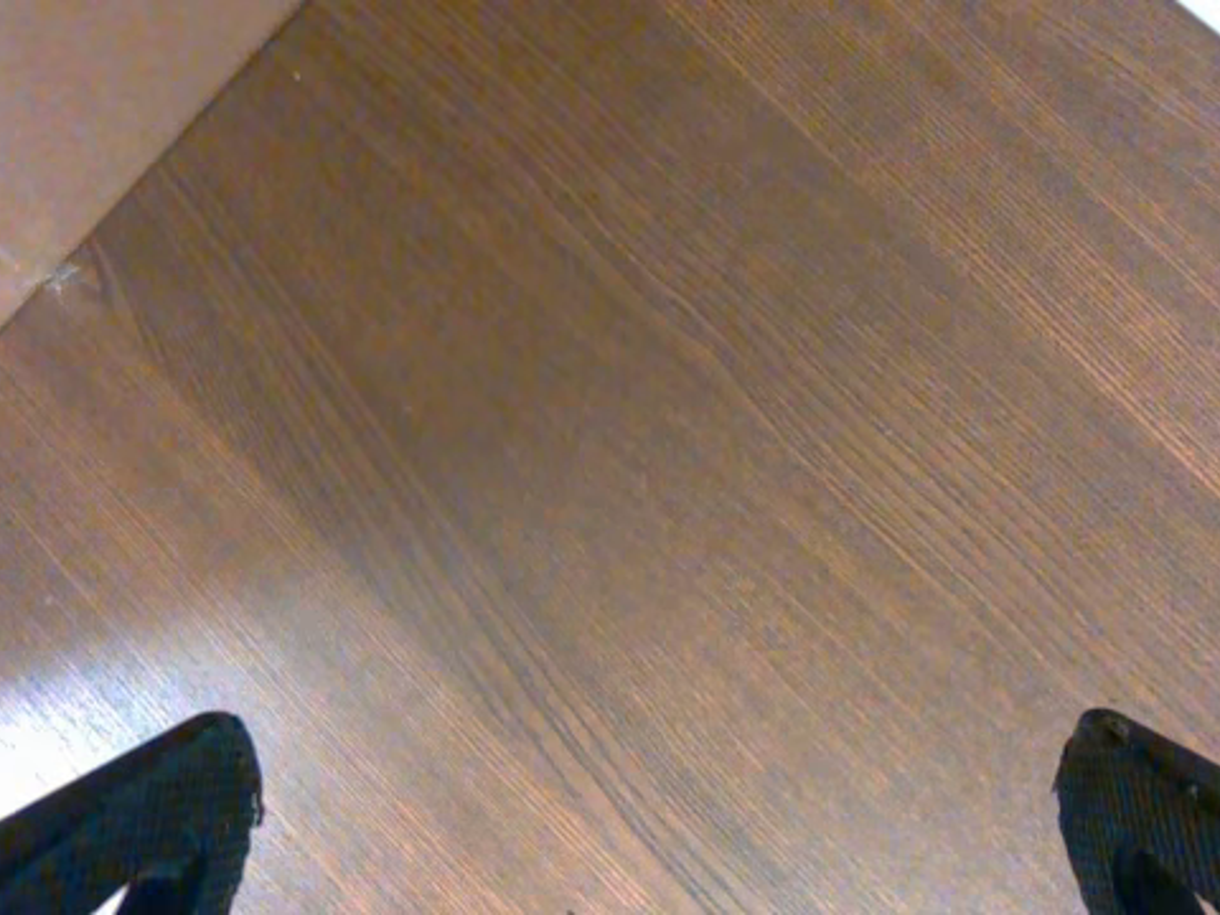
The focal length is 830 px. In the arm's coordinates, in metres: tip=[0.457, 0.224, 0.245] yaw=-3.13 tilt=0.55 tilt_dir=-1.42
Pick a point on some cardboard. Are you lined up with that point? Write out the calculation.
Cardboard: at (24, 97)
Going straight down, the gripper lands at: (717, 592)
Gap right in the picture ≈ -0.279 m
Gap up in the picture ≈ 0.199 m
Picture right, in the arm's axes = (cos(yaw), sin(yaw)) = (cos(-3.13), sin(-3.13)) = (-1.000, -0.012)
Picture up, in the arm's axes = (-sin(yaw), cos(yaw)) = (0.012, -1.000)
Move = gap right × picture right + gap up × picture up = -0.279 × (-1.000, -0.012) + 0.199 × (0.012, -1.000) = (0.281, -0.196) m
New position = tip + move = (0.457, 0.224) + (0.281, -0.196) = (0.738, 0.028) m
Length of the move = √(0.281² + (-0.196)²) = 0.343 m
Lined up (within 0.02 m)? 0.343 ≥ 0.02, so no
